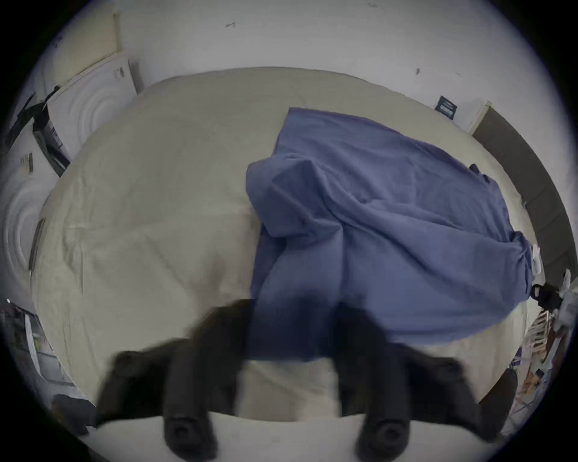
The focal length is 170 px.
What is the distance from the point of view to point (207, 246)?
13.4 centimetres

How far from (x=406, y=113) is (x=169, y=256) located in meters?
0.652

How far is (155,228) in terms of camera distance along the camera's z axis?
0.138 metres

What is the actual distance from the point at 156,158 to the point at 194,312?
225 mm

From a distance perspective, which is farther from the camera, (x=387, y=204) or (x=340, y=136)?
(x=340, y=136)

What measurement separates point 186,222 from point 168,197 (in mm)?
48

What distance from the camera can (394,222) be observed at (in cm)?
16.0

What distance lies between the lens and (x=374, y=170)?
204mm

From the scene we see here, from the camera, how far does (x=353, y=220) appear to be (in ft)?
0.548

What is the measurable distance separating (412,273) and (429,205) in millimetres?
112

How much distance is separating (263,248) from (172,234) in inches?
3.47

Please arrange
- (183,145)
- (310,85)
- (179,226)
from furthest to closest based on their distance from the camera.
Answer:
(310,85) → (183,145) → (179,226)

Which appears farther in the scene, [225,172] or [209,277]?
[225,172]

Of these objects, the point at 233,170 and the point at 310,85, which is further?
the point at 310,85

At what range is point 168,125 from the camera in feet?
0.764

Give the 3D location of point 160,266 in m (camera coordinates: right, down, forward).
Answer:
(-0.115, 0.031, 0.122)

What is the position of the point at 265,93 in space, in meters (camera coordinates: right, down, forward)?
(-0.053, -0.315, 0.303)

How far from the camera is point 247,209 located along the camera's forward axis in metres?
0.154

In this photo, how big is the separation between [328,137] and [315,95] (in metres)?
0.191

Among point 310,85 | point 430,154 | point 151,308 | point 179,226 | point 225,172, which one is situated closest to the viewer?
point 151,308

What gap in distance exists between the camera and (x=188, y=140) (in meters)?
0.204

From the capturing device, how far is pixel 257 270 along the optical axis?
13.1cm

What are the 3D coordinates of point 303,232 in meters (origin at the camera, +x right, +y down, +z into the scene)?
(0.013, 0.001, 0.155)
